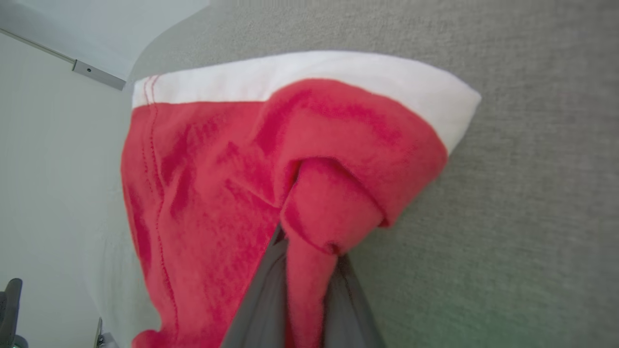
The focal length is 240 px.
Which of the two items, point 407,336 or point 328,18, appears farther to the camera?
point 328,18

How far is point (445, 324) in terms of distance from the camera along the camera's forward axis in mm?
90

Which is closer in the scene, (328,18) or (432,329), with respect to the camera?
(432,329)

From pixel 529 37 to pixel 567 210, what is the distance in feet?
0.242

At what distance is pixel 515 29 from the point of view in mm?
101

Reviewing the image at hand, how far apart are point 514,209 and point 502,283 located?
2.8 cm

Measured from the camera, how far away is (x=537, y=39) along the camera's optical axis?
0.095 m

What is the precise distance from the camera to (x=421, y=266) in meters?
0.098

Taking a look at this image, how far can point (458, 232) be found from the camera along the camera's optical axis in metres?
0.094

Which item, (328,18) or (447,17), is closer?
(447,17)

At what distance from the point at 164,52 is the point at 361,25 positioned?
13.70 inches

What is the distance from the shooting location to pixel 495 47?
0.103 m

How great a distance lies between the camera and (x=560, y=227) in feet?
0.257

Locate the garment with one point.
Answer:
(217, 193)

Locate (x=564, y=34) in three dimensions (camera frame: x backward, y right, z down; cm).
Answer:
(-9.0, 10.5, -5.7)

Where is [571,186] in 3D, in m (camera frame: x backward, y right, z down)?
(-0.079, 0.092, 0.005)

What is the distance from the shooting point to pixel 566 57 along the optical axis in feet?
0.288
